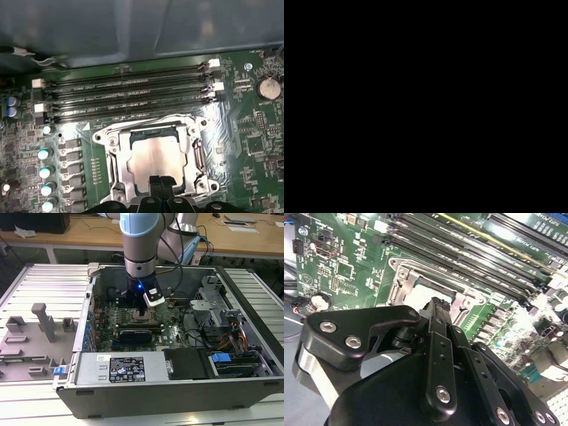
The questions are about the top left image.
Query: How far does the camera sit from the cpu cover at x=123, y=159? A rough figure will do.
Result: about 7 inches
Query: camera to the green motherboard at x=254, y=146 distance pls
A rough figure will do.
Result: about 8 inches
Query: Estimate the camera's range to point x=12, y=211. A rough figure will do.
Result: about 7 inches
